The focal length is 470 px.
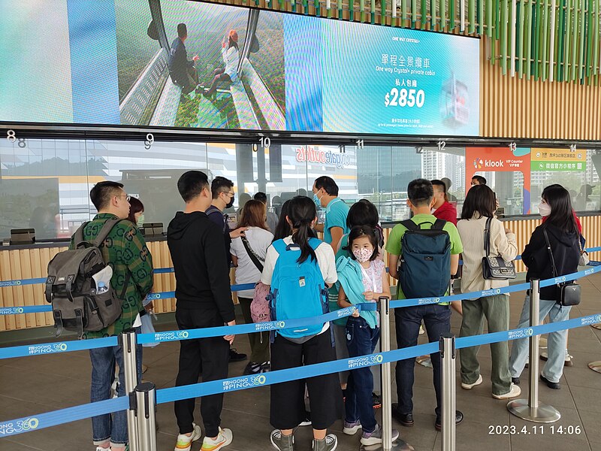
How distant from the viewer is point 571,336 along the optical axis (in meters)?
5.17

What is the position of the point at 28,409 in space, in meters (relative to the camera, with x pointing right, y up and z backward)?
(-2.15, -1.45, -3.72)

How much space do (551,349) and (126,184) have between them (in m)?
5.02

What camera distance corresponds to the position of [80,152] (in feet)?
18.8

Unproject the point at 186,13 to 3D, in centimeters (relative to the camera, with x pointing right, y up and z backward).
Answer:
(-132, 245, -544)

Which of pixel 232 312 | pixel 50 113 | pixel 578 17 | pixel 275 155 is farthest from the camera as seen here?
pixel 578 17

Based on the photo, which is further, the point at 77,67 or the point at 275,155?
the point at 275,155

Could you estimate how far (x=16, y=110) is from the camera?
4.93 meters

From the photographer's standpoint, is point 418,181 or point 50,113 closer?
point 418,181

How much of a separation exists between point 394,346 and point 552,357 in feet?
4.98

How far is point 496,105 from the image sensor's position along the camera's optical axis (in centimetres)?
757

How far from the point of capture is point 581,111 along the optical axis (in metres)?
8.30

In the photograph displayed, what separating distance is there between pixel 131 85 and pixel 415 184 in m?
3.66

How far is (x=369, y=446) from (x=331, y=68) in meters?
4.72

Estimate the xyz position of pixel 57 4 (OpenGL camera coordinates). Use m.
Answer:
(-2.58, 2.34, -4.98)

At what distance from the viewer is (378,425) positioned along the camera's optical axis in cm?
318

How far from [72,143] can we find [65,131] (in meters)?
0.36

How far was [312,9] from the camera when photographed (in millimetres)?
6148

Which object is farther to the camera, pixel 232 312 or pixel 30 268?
pixel 30 268

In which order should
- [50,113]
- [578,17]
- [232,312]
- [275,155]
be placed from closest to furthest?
1. [232,312]
2. [50,113]
3. [275,155]
4. [578,17]

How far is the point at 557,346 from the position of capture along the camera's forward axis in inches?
149

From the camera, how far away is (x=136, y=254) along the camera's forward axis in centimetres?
285

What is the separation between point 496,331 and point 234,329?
83.7 inches
